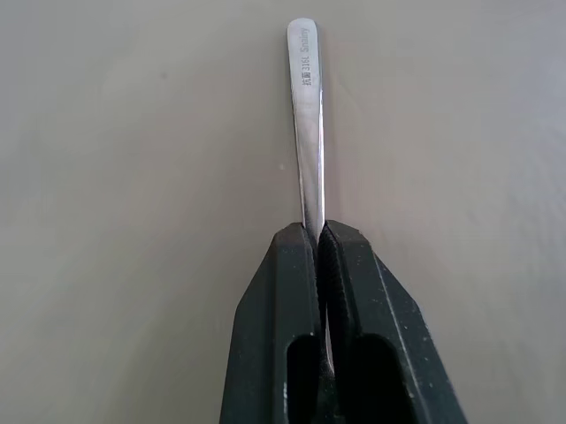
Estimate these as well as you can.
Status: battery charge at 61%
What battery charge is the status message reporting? The battery charge is reported as 61%.
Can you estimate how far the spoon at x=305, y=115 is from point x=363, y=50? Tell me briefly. 0.032 m or so.
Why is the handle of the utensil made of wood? It isn't wood; it looks like shiny metal.
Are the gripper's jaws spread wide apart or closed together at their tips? The jaws are closed together at their tips, around the utensil.
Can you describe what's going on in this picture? A dark gripper reaches in from the bottom of the view, with a slim, silvery utensil handle between its jaws. The rounded end of the handle points away and has small markings on it. Behind it is a plain, pale greyish-beige surface with nothing else on it.
